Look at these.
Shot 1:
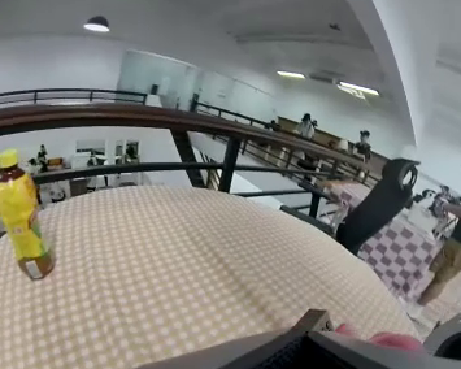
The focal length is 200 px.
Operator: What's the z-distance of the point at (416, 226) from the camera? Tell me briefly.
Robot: I'd estimate 1.03 meters.
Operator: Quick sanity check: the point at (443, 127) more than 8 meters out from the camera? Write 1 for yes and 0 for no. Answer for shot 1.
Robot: 0
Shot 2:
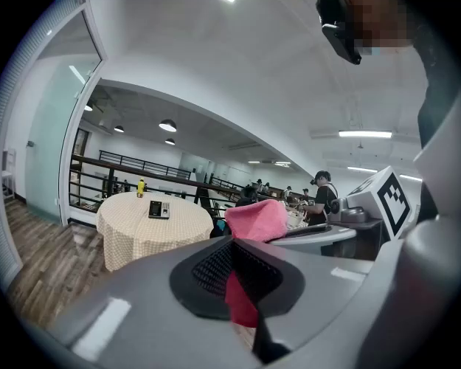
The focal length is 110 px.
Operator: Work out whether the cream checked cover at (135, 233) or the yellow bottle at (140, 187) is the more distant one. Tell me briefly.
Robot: The yellow bottle.
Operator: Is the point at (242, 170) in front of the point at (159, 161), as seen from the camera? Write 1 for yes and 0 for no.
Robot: 0
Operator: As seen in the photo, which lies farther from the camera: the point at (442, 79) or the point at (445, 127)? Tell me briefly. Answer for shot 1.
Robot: The point at (445, 127) is further away.
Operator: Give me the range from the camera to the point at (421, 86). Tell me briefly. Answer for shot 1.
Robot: It's about 2.48 meters away.
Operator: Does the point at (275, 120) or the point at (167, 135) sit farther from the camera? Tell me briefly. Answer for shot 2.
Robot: My answer is the point at (167, 135).
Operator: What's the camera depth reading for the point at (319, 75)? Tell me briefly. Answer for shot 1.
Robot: About 5.78 meters from the camera.
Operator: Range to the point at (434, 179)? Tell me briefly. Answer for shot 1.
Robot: I'd say 3.65 meters.
